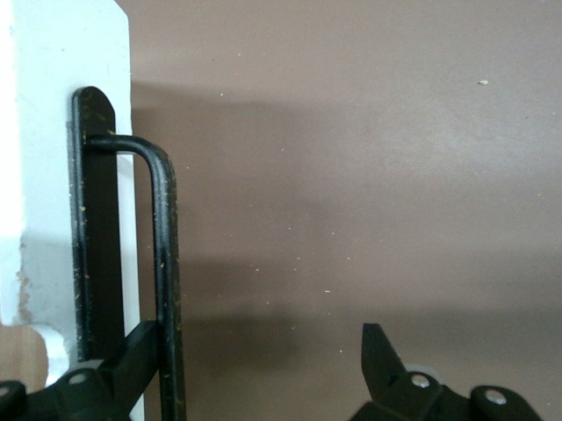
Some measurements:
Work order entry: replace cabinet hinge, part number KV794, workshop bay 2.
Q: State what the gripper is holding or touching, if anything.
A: The gripper's jaws are apart with nothing clearly held between them, though the left one overlaps the black handle in view and may be touching it.
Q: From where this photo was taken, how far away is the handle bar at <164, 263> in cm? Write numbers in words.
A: fourteen centimetres
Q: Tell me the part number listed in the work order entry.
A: The part number listed is KV794.
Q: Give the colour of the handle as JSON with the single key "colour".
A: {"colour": "black"}
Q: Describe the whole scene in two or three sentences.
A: A black handle with a long backing plate is mounted on a white board at the left of the view. Behind it is a plain brownish surface scattered with small pale specks and crossed by soft shadows. Two dark gripper jaws reach in from the bottom edge, one on the left and one on the right.
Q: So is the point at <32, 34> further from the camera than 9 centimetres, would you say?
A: yes
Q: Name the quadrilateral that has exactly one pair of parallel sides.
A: A quadrilateral with exactly one pair of parallel sides is called a trapezoid, or a trapezium in British English.
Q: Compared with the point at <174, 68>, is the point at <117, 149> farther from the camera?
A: no
